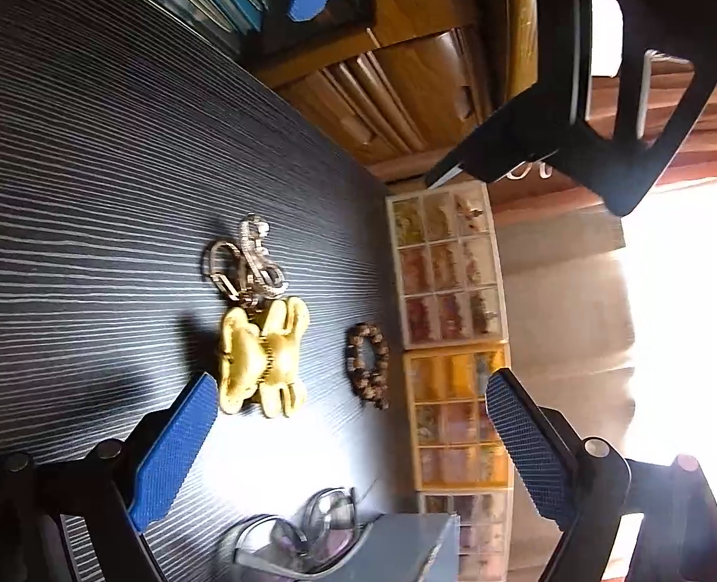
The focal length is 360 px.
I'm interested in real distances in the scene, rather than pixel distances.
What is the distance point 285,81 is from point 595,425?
42.28 inches

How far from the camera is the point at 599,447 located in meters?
0.066

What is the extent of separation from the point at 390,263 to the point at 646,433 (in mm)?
986

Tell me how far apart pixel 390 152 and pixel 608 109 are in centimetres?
53.3

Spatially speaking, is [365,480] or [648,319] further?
[648,319]

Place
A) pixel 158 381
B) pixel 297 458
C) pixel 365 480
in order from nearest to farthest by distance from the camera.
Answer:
pixel 158 381 → pixel 297 458 → pixel 365 480

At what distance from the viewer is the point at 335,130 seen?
0.557m

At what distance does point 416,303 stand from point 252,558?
1.074ft

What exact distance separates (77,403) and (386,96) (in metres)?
0.524

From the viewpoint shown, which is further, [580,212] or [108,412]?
[580,212]

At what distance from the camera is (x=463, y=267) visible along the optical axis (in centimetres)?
39.5

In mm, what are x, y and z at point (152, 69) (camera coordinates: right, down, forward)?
(-87, -93, 114)

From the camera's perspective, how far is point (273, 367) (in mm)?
155

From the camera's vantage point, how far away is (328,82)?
16.91 inches

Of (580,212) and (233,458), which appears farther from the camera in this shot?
(580,212)

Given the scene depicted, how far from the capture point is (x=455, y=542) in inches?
10.25

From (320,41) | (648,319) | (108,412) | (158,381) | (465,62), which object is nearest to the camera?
(108,412)

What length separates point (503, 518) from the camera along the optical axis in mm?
373

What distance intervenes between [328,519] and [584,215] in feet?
3.109

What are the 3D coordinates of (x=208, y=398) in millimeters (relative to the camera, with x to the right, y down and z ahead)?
(-45, 33, 101)

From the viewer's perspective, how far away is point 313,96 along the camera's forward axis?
45.7cm

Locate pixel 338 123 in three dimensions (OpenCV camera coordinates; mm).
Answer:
(-32, -268, 539)

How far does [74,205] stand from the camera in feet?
0.284
